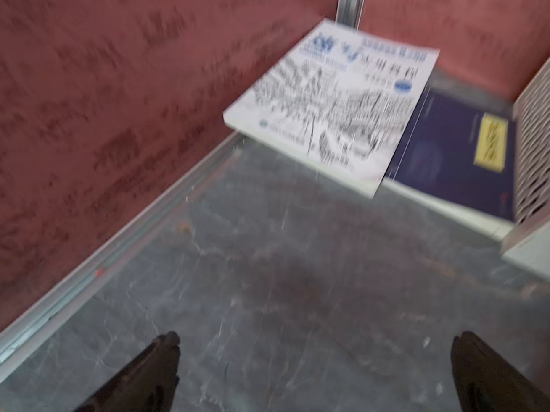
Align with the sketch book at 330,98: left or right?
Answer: right
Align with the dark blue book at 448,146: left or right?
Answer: right
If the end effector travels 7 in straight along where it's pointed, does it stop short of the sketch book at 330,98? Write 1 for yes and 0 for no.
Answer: 1
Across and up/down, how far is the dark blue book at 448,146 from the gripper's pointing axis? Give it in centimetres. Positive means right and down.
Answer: [15.9, 2.4]
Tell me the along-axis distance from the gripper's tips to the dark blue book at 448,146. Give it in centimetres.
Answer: 26.0
